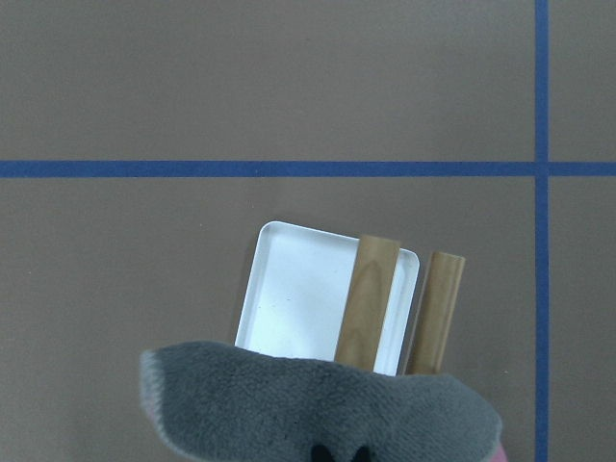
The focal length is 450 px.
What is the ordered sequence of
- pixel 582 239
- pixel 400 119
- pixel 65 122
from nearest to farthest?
pixel 65 122 < pixel 400 119 < pixel 582 239

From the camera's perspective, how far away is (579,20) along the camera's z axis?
12.34 inches

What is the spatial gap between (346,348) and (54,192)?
0.648 feet

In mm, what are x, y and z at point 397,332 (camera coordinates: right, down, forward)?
(59, 66, 296)

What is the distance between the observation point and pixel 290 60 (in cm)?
28.3

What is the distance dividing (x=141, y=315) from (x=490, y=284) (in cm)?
23.2

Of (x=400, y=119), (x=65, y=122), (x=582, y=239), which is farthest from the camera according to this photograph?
(x=582, y=239)

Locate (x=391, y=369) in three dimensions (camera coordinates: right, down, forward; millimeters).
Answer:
(54, 89, 294)

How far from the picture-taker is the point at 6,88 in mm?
259

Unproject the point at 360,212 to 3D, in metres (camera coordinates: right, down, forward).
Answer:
(0.034, -0.014, 0.294)

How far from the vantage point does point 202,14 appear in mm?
274

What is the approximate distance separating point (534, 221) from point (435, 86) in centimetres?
11.7

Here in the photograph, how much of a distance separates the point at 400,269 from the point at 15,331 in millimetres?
239

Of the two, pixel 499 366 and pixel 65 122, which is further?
pixel 499 366

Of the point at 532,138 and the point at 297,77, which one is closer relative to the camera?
the point at 297,77

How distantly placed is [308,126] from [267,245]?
0.081 metres

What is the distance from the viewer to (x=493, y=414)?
0.186 meters

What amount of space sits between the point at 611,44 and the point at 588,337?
0.211m

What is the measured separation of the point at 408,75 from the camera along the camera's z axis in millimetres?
296

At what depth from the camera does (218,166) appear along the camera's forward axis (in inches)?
10.97

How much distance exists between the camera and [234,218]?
28.1cm

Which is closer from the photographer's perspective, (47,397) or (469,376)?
(47,397)

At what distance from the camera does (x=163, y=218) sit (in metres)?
0.275
